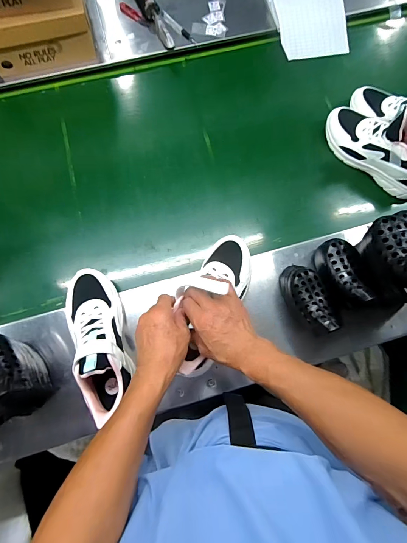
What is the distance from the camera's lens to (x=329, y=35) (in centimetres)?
75.1

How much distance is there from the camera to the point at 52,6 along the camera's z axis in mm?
559

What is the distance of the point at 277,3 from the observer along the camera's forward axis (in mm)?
722

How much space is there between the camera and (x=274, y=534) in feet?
0.81

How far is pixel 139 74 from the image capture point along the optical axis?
71.9 cm

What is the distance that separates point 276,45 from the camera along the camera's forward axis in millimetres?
734

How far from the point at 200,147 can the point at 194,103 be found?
132mm

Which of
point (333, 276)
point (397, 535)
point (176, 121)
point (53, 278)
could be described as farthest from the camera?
point (176, 121)

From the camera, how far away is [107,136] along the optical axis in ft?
2.25

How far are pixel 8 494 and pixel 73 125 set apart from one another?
3.557ft

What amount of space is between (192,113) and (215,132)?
0.256ft

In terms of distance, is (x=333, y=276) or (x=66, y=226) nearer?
(x=333, y=276)

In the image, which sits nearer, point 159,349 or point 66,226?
point 159,349

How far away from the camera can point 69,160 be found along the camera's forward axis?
0.67m

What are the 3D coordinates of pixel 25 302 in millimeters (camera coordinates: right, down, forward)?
(-370, 60, 612)

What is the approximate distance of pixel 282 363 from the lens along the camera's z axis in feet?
1.33

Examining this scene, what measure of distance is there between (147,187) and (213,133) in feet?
0.70

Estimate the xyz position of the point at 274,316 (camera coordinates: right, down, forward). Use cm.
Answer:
(14.3, 8.8, 62.1)

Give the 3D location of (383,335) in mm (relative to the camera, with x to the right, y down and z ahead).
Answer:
(362, 125, 626)

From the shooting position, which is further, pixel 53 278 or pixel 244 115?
pixel 244 115

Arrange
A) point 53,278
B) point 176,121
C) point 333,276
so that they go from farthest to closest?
point 176,121
point 53,278
point 333,276

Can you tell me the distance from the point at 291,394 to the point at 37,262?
21.81 inches

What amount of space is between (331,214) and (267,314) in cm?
28.3
